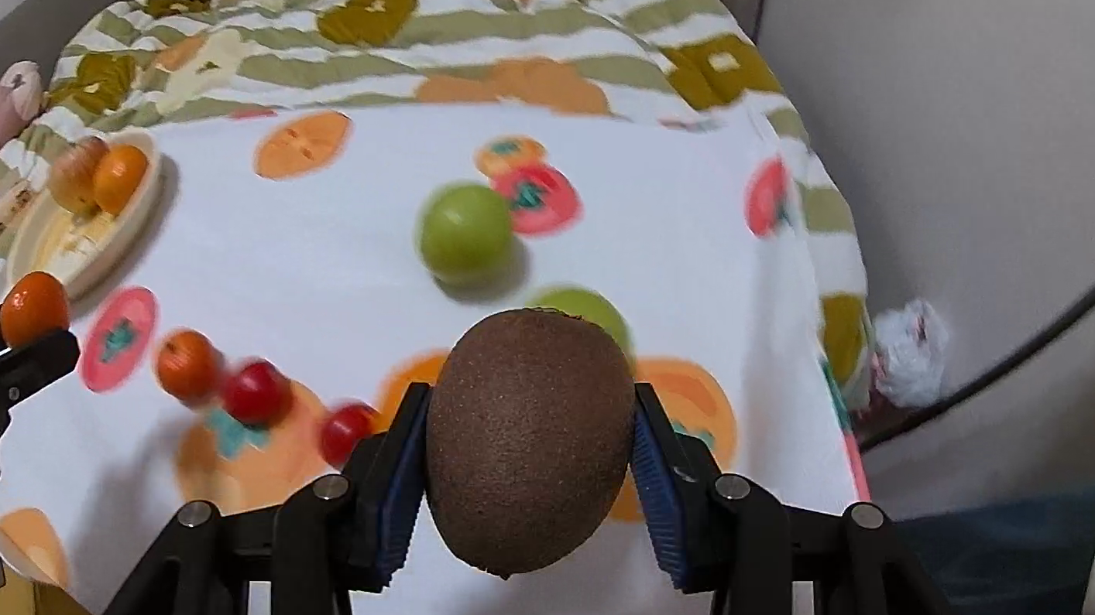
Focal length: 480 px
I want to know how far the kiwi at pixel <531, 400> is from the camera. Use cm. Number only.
9
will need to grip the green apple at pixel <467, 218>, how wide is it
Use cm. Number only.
5
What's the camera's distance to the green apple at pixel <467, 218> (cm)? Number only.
23
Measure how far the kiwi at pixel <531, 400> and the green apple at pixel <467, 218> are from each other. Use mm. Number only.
146
